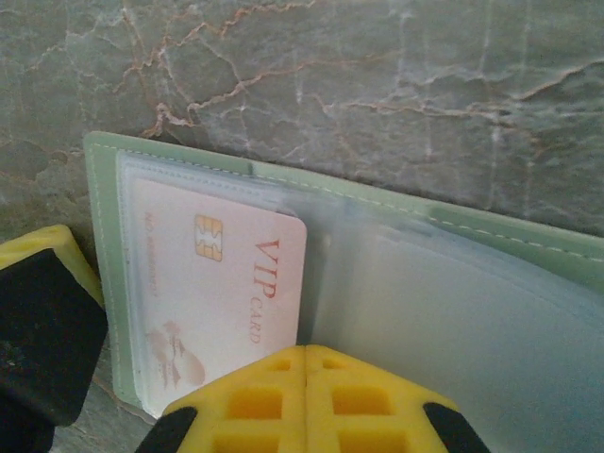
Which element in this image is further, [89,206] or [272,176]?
[89,206]

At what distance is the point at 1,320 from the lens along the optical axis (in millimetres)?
101

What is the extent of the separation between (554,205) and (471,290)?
0.022m

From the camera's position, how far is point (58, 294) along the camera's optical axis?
0.378 ft

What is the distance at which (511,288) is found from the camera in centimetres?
7.2

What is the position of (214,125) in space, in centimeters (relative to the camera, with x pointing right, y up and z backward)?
(-2.4, 2.6, -9.8)

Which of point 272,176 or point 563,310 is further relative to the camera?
point 272,176

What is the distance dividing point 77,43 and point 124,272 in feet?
0.246

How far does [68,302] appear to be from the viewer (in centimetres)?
11.9

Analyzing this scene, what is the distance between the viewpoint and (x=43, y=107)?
133mm

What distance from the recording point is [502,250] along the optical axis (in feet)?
0.235

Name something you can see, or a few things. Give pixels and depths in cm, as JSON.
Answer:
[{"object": "card holder", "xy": [102, 237], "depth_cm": 12.8}, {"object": "pale pink credit card", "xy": [217, 283], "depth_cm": 10.5}]

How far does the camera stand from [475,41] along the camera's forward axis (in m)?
0.066

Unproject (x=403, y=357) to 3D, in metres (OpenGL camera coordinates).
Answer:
(0.023, -0.031, -0.086)

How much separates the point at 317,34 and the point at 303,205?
3.8 cm

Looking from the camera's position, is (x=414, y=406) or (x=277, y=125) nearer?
(x=414, y=406)

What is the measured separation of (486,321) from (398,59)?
56 millimetres

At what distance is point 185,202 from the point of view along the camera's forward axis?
10.4 centimetres
